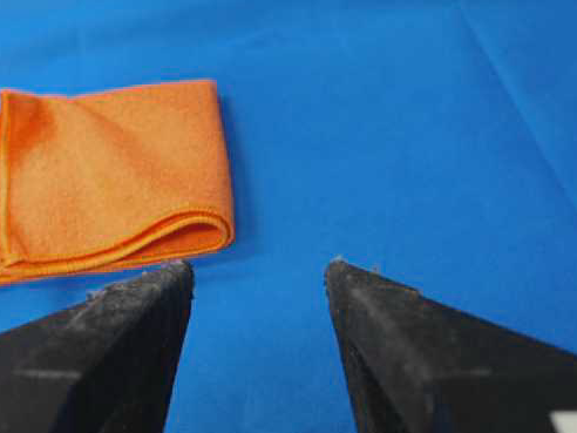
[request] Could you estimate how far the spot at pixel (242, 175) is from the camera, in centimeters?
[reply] 46.7 centimetres
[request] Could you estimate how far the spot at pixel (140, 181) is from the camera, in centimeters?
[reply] 43.5 centimetres
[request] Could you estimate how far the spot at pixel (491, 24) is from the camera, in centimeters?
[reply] 55.9 centimetres
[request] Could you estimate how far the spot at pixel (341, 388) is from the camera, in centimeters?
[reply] 35.9 centimetres
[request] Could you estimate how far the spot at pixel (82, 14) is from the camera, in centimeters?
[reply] 61.9 centimetres
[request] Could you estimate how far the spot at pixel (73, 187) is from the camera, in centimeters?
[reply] 44.2 centimetres
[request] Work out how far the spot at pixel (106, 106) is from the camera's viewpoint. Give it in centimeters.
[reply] 49.5 centimetres
